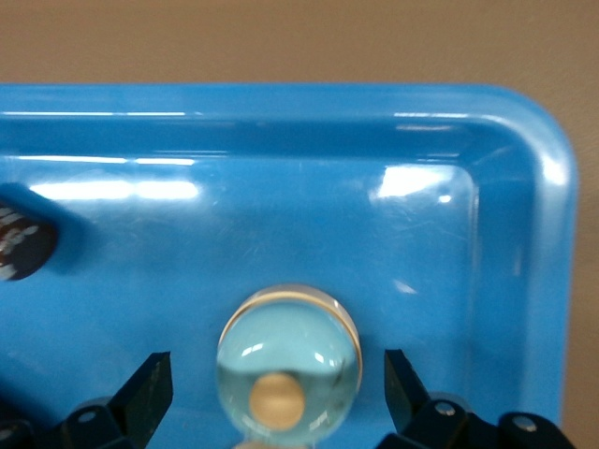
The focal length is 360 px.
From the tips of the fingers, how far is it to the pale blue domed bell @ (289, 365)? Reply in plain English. 3 centimeters.
